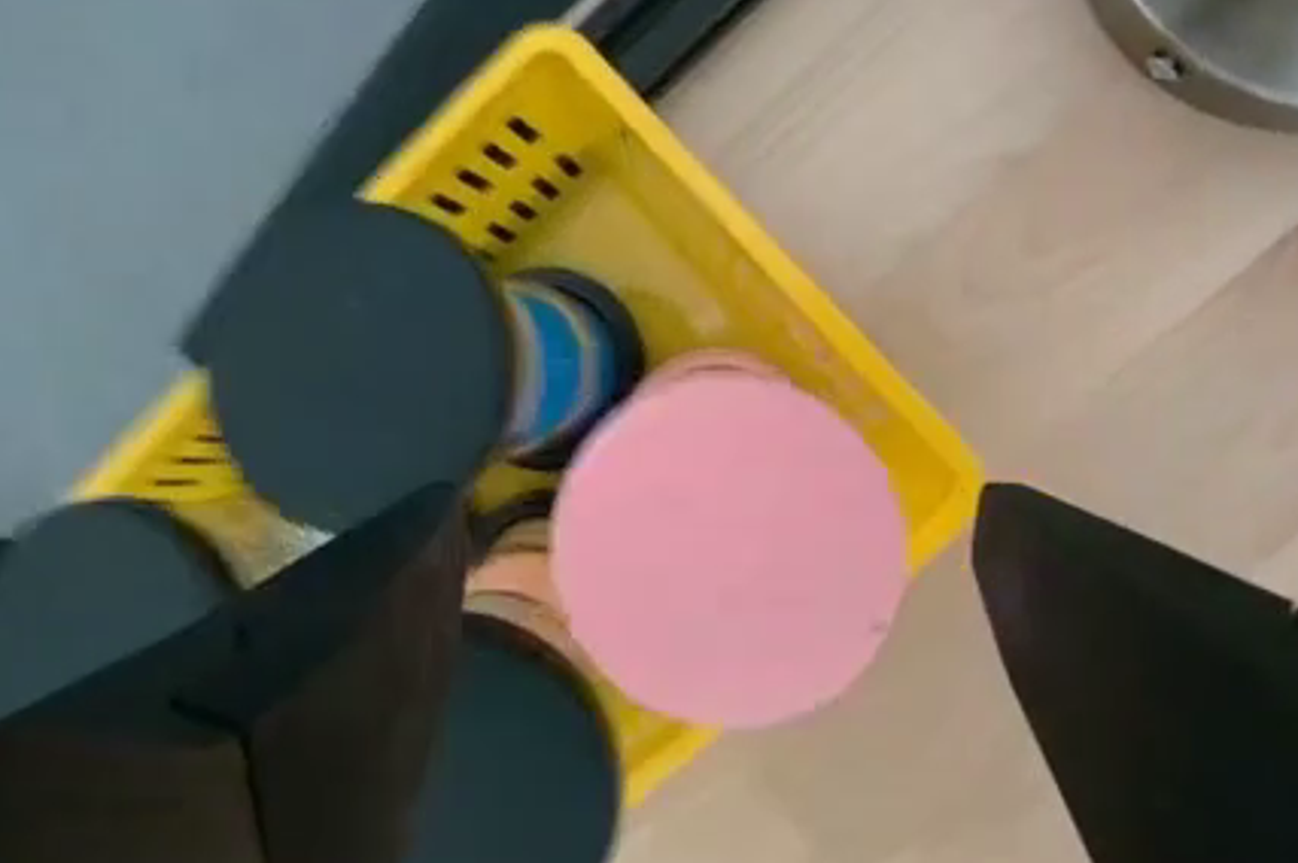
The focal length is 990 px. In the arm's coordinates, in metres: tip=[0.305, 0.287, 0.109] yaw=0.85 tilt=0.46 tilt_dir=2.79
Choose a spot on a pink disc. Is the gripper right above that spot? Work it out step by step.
Pink disc: pixel (728, 542)
Where the gripper would land: (741, 492)
Offset right in the picture ≈ -0.002 m
Offset up in the picture ≈ -0.007 m
Picture right, in the arm's axes = (cos(yaw), sin(yaw)) = (cos(0.85), sin(0.85)) = (0.660, 0.751)
Picture up, in the arm's axes = (-sin(yaw), cos(yaw)) = (-0.751, 0.660)
Move = offset right × picture right + offset up × picture up = -0.002 × (0.660, 0.751) + (-0.007) × (-0.751, 0.660) = (0.004, -0.006) m
New position = tip + move = (0.305, 0.287) + (0.004, -0.006) = (0.309, 0.281) m
Length of the move = √(0.004² + (-0.006)²) = 0.007 m
Lined up (within 0.02 m)? 0.007 < 0.02, so yes
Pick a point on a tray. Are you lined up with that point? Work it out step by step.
Tray: pixel (533, 153)
Where the gripper would land: (741, 492)
Offset right in the picture ≈ -0.043 m
Offset up in the picture ≈ 0.064 m
Picture right, in the arm's axes = (cos(yaw), sin(yaw)) = (cos(0.85), sin(0.85)) = (0.660, 0.751)
Picture up, in the arm's axes = (-sin(yaw), cos(yaw)) = (-0.751, 0.660)
Move = offset right × picture right + offset up × picture up = -0.043 × (0.660, 0.751) + 0.064 × (-0.751, 0.660) = (-0.076, 0.010) m
New position = tip + move = (0.305, 0.287) + (-0.076, 0.010) = (0.229, 0.297) m
Length of the move = √((-0.076)² + 0.010²) = 0.077 m
Lined up (within 0.02 m)? 0.077 ≥ 0.02, so no
